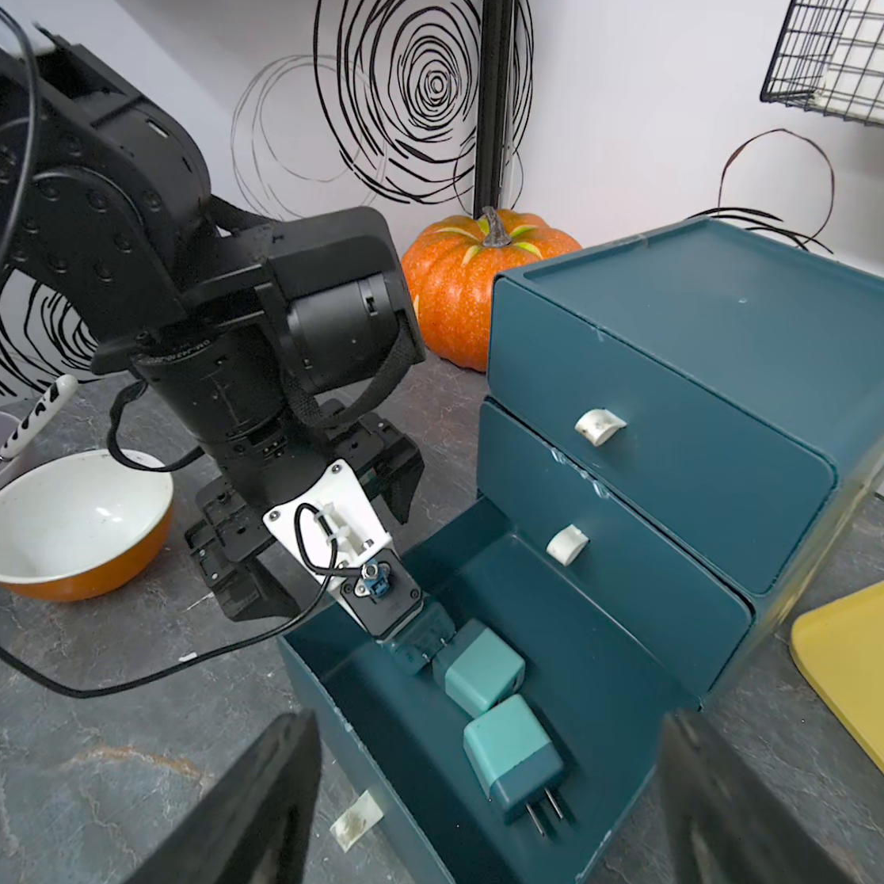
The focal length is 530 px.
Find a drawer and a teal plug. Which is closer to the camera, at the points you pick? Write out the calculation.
Drawer: pixel (706, 472), depth ≈ 22.5 cm
Teal plug: pixel (480, 670), depth ≈ 32.6 cm
Depths: 22.5 < 32.6
Closer: drawer
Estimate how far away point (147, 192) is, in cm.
17.9
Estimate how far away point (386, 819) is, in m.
0.27
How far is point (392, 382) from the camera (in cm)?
24.8
